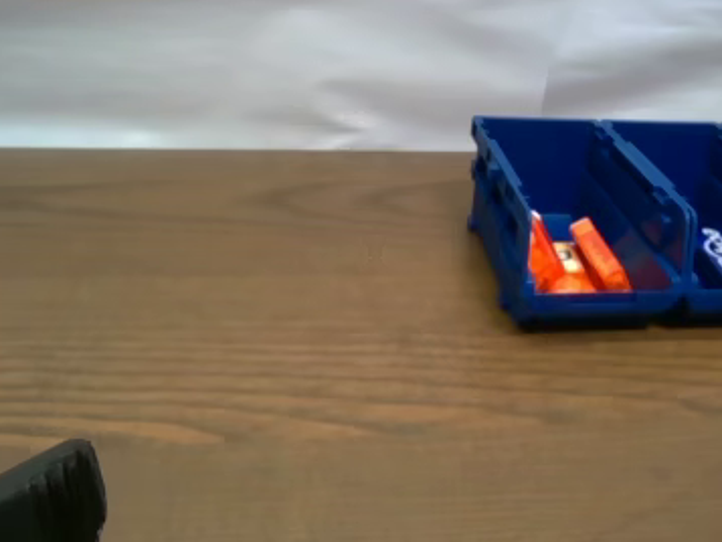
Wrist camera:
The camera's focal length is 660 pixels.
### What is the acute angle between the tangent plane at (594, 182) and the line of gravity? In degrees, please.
2 deg

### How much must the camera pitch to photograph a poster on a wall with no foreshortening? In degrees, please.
34 deg

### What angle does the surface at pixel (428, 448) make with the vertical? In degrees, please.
90 deg

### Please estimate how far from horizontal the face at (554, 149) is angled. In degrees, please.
88 deg

